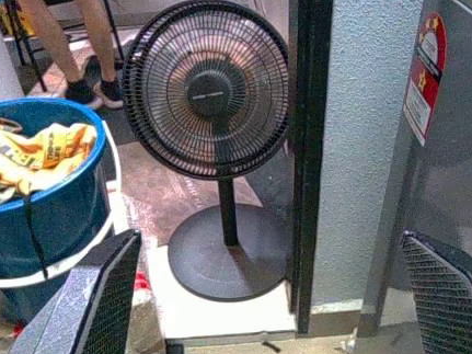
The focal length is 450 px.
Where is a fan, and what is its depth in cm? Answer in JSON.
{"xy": [204, 70], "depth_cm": 79.1}
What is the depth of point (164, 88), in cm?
80.8
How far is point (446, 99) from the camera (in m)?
0.38
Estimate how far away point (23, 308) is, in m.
0.65
